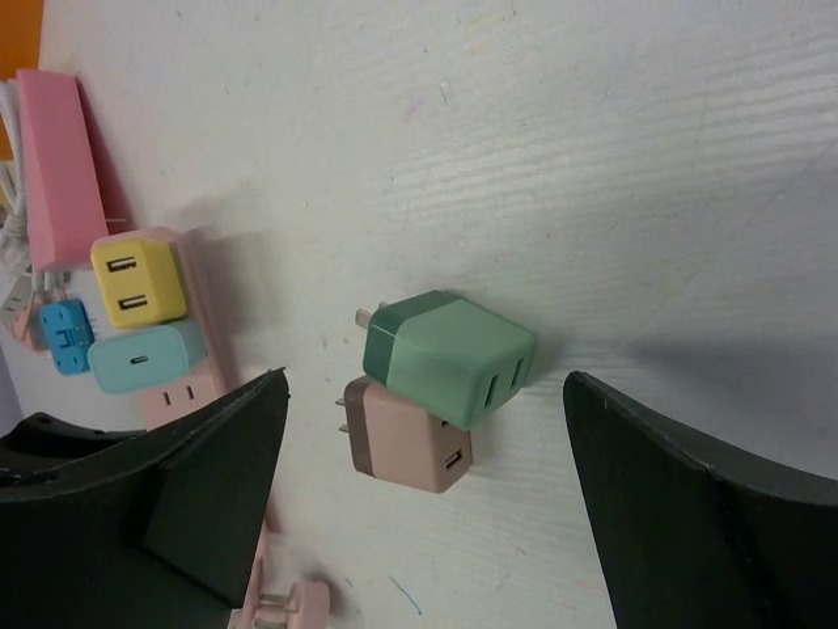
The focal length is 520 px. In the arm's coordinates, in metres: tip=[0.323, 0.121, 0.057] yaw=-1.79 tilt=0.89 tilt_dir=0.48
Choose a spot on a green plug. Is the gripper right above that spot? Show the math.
Green plug: at (452, 355)
Going straight down, the gripper lands at: (446, 375)
Gap right in the image ~ 0.001 m
Gap up in the image ~ 0.006 m
Image right, in the arm's axes = (cos(yaw), sin(yaw)) = (cos(-1.79), sin(-1.79)) = (-0.217, -0.976)
Image up, in the arm's axes = (-sin(yaw), cos(yaw)) = (0.976, -0.217)
Move = gap right * image right + gap up * image up = 0.001 * (-0.217, -0.976) + 0.006 * (0.976, -0.217) = (0.006, -0.002) m
New position = tip + move = (0.323, 0.121) + (0.006, -0.002) = (0.329, 0.119) m
Length of the move = sqrt(0.006**2 + (-0.002)**2) = 0.006 m
Lined up (within 0.02 m)? 0.006 < 0.02, so yes
